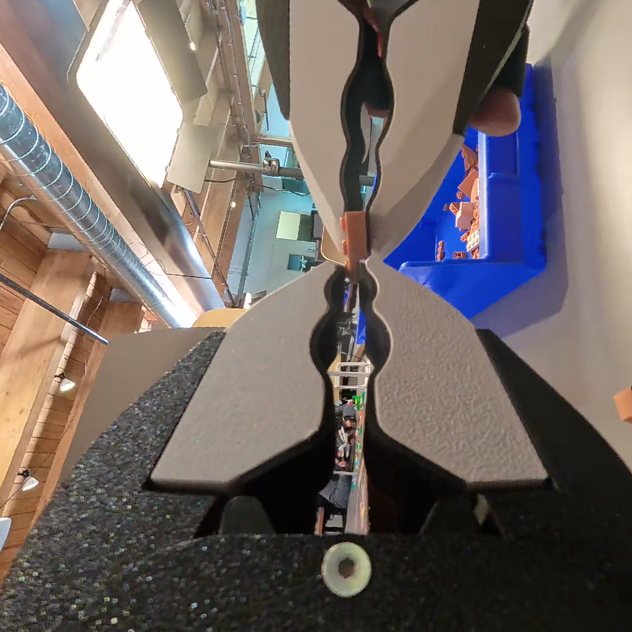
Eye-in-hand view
the blue bin at <505, 240> distance from the spot at pixel <314, 149> - 16.3 centimeters
closest between the blue bin at <505, 240> and the spot at pixel <278, 20> - the spot at pixel <278, 20>
Euclidean distance the spot at pixel <107, 490> to the spot at pixel <278, 20> - 14.8 centimeters
nearest to cam (the spot at pixel <132, 272>|the spot at pixel <134, 144>) - the spot at pixel <134, 144>
